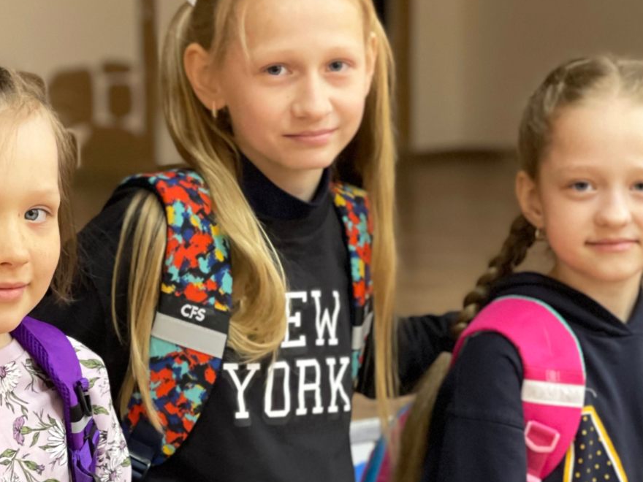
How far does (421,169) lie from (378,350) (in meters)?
7.07

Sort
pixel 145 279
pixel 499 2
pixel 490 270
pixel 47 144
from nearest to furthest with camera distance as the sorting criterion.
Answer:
pixel 47 144 < pixel 145 279 < pixel 490 270 < pixel 499 2

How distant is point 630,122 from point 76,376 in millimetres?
833

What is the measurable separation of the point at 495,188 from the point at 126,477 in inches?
250

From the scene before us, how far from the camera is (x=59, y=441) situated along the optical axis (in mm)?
1333

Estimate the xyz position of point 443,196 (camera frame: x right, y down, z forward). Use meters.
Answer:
(0.67, -0.24, 7.19)

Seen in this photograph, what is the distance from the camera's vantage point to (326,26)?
5.35 ft

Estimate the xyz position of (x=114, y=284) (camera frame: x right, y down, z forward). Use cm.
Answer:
(-25, 5, 157)

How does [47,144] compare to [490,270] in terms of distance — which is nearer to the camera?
[47,144]

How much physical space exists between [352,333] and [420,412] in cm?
15

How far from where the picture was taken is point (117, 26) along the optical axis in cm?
658

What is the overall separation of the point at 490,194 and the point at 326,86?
5738 millimetres

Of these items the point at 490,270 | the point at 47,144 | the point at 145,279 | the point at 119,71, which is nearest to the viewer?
the point at 47,144

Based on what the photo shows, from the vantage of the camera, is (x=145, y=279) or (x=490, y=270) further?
(x=490, y=270)

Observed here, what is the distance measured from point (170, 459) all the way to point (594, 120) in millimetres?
714

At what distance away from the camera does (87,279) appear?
1.58 metres

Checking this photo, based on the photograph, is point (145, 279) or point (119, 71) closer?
point (145, 279)

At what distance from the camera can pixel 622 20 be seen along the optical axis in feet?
28.3

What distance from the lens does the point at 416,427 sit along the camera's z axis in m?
1.82

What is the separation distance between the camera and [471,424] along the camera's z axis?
5.46 ft

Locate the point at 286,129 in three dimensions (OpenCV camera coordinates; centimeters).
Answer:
(-4, -14, 163)

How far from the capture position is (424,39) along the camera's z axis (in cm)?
915

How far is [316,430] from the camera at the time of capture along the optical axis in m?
1.68
